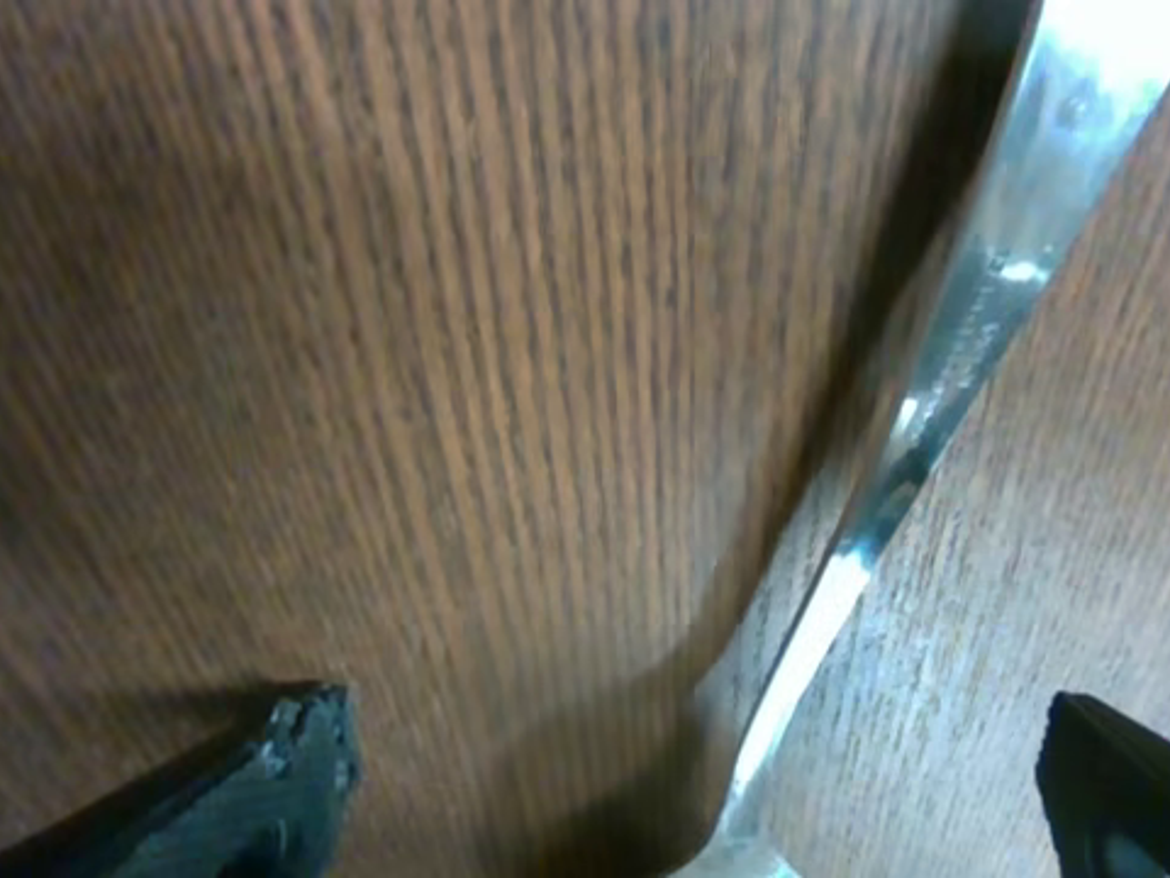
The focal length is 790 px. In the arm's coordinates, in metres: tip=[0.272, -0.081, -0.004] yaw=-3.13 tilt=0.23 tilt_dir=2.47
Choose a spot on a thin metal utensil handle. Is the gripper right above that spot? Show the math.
Thin metal utensil handle: at (1102, 49)
Spot straight below the gripper: (670, 651)
Gap right in the image ≈ 0.036 m
Gap up in the image ≈ 0.073 m
Image right, in the arm's axes = (cos(yaw), sin(yaw)) = (cos(-3.13), sin(-3.13)) = (-1.000, -0.012)
Image up, in the arm's axes = (-sin(yaw), cos(yaw)) = (0.012, -1.000)
Move = gap right × image right + gap up × image up = 0.036 × (-1.000, -0.012) + 0.073 × (0.012, -1.000) = (-0.035, -0.073) m
Target = tip + move = (0.272, -0.081) + (-0.035, -0.073) = (0.237, -0.154) m
Distance to move = √((-0.035)² + (-0.073)²) = 0.081 m
Lined up (within 0.02 m)? 0.081 ≥ 0.02, so no
